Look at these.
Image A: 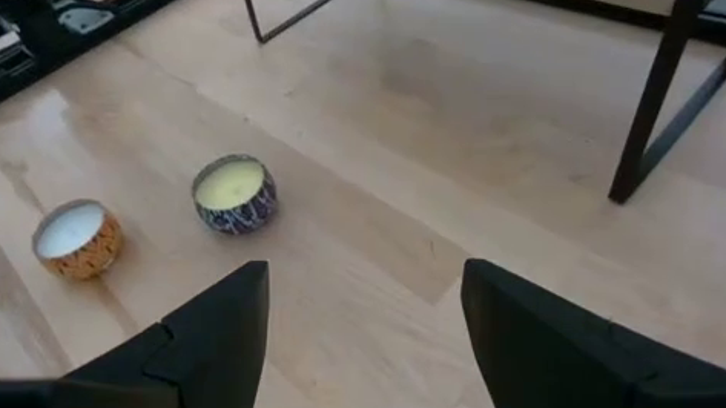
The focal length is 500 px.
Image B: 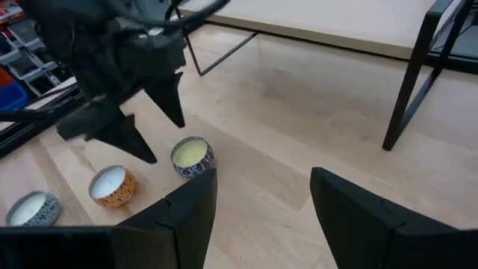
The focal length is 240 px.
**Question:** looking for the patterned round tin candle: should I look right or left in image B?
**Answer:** Left

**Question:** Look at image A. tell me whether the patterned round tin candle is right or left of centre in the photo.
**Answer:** Left

